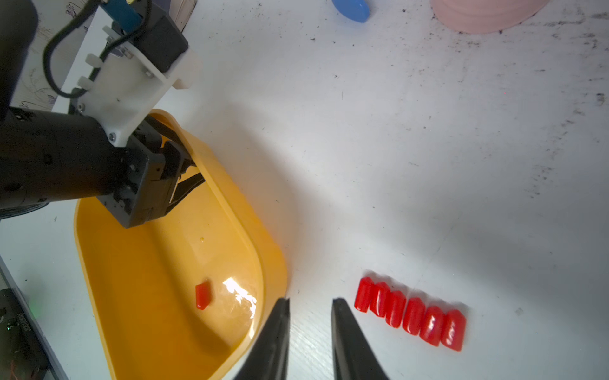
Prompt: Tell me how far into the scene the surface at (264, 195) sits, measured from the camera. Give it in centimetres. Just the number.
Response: 23.0

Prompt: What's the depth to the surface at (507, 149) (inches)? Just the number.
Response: 6.4

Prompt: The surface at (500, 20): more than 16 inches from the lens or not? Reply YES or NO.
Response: NO

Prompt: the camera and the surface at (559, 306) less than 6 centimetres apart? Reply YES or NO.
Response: NO

